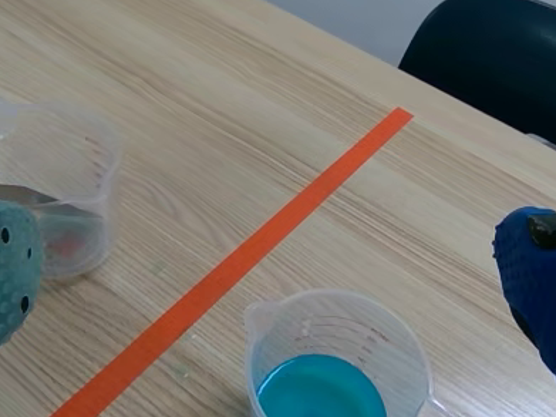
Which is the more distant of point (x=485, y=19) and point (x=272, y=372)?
Point (x=485, y=19) is farther.
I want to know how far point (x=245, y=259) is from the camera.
Close to 0.42 m.
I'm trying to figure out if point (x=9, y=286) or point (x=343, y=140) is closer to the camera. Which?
Should be point (x=9, y=286).
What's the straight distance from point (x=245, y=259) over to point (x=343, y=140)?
Close to 0.17 m.
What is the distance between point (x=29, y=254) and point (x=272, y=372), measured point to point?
Somewhere around 0.24 m.
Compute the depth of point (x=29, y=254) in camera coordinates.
Point (x=29, y=254) sits about 0.11 m away.
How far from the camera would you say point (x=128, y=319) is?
0.38 m, roughly.
